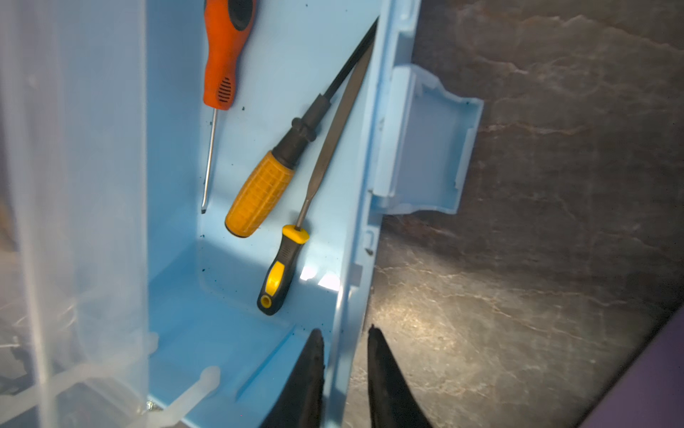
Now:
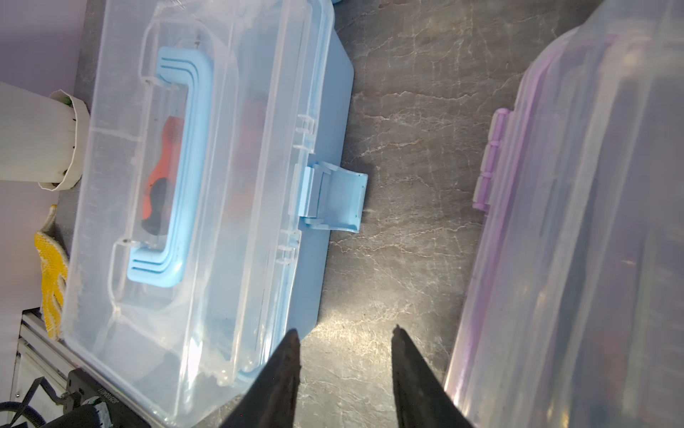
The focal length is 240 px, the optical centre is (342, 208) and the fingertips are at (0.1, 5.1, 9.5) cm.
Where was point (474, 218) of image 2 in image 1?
[652, 296]
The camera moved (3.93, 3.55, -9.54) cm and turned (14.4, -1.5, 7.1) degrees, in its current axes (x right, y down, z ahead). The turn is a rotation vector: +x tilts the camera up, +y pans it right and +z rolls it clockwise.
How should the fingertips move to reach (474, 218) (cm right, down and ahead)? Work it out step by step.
Same point in image 1: (652, 296)
Lens distortion: small
With the camera's turn undone = (652, 296) rotated by (-14.4, 1.5, -7.1) degrees = (722, 329)
Disparity in x = 722 − 474 = 248 px
Pixels from centre = 722 − 342 = 380 px
Depth = (focal length × move right − pixels from centre × move ahead) / disparity = (240 × 3.93 − 380 × (-9.54)) / 248 = (943.2 − (-3625.2)) / 248 = 4568.4 / 248 = 18.4 cm
Right of the camera = (x − centre x) × depth / focal length = (474 − 342) × 18.4 / 240 = 10.1 cm
Down from the camera = (y − centre y) × depth / focal length = (218 − 208) × 18.4 / 240 = 0.8 cm
Offset = (right, down, depth) − fingertips = (10.1, 0.8, 18.4) − (0.1, 5.1, 9.5) = (10.0, -4.3, 8.9) cm
Between the fingers? no
